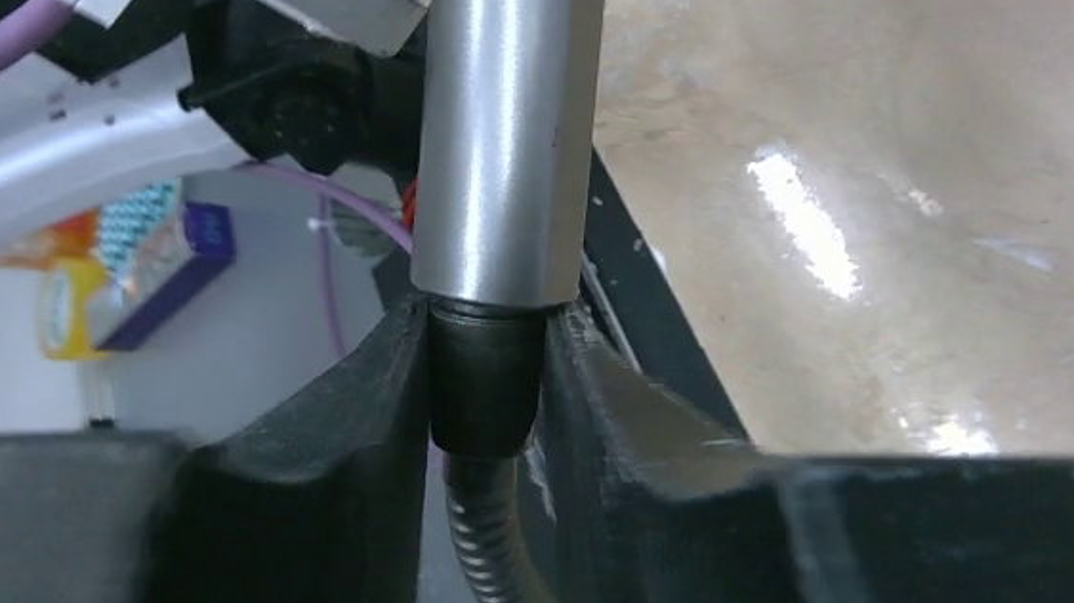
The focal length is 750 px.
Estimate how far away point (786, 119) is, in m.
0.310
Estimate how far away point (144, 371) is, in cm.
66.7
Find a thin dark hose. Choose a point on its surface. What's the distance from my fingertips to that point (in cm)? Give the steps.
Where the fingertips would meet: at (488, 310), depth ~ 14.9 cm
Thin dark hose: at (512, 594), depth ~ 13.8 cm
Forward = object depth - fingertip depth = 13.8 - 14.9 = -1.1 cm
Right of the fingertips ~ 0.4 cm
Down from the fingertips ~ 5.1 cm
Straight-line distance = sqrt(forward**2 + right**2 + down**2) = sqrt((-1.1)**2 + 0.4**2 + 5.1**2) = 5.2 cm
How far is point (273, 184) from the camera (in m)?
0.554
